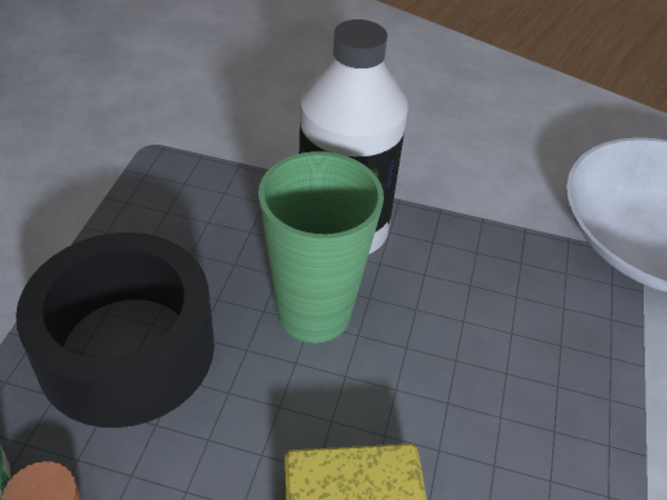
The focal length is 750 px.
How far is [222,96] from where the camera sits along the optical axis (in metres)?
0.623

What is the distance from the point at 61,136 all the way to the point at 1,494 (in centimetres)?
29.6

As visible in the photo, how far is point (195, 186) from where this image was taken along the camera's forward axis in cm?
54.8

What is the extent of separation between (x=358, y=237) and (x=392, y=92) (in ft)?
0.328

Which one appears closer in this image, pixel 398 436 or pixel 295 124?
pixel 398 436

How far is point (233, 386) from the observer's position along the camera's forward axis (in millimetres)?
438

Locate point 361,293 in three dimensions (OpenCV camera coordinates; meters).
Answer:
(0.018, 0.029, 0.490)

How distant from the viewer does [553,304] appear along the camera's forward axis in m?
0.493

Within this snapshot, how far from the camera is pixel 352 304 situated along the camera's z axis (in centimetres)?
44.9

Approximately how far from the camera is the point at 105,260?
444 millimetres

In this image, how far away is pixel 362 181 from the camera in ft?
1.371

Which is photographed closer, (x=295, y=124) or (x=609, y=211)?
(x=609, y=211)

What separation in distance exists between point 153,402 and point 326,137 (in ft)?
0.583

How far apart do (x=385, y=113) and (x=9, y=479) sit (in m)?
0.282

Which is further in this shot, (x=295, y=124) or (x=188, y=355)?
(x=295, y=124)

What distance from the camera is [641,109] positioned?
2.111ft

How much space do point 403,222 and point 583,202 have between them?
0.427 ft

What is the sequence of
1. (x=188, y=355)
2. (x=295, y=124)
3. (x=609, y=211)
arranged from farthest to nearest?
(x=295, y=124) > (x=609, y=211) > (x=188, y=355)

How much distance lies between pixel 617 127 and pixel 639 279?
19.8 cm

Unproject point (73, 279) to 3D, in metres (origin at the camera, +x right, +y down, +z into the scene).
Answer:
(-0.152, 0.017, 0.438)

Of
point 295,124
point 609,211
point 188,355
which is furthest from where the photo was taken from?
point 295,124

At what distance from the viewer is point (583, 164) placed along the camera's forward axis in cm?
53.9

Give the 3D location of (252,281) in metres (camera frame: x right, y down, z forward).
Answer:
(-0.053, 0.020, 0.492)
